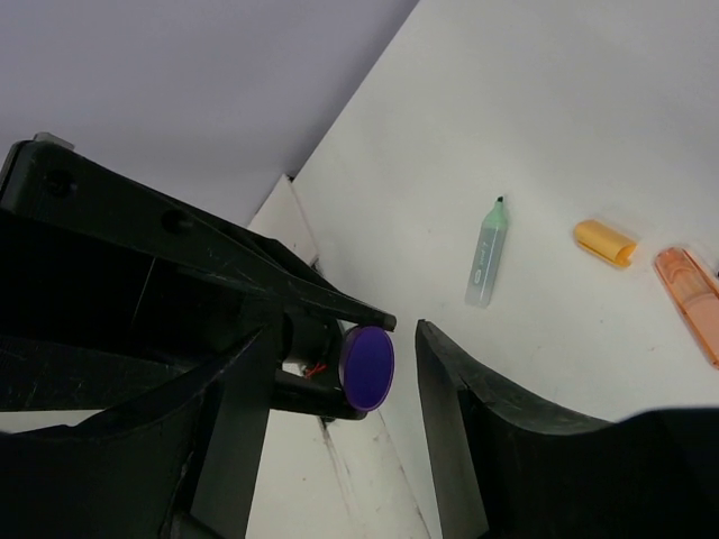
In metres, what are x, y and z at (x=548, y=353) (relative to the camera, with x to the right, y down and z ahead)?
(0.150, 0.064, 0.354)

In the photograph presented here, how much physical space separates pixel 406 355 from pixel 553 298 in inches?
6.55

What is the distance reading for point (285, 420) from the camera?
0.614 m

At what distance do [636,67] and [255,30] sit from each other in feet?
1.364

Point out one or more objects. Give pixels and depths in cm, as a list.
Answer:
- purple cap [369,367]: 15.8 cm
- orange cap [604,241]: 31.8 cm
- mint green marker [487,256]: 39.9 cm
- peach marker [686,286]: 28.3 cm

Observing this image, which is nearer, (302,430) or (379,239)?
(379,239)

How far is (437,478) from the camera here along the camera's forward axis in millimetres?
102

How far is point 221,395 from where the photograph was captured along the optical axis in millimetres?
86

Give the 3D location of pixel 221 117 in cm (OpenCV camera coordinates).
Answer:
(-19.3, -21.5, 61.0)

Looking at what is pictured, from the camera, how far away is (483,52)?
44.9cm

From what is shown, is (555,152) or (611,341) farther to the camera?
(555,152)

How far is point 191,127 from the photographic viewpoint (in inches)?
23.86

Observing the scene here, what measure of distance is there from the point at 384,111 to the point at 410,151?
82 mm

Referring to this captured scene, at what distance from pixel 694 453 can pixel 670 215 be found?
33.9 centimetres

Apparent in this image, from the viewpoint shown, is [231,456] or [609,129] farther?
[609,129]

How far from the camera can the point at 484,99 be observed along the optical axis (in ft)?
1.441

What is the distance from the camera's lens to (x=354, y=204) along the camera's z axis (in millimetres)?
568

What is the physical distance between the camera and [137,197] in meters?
0.137
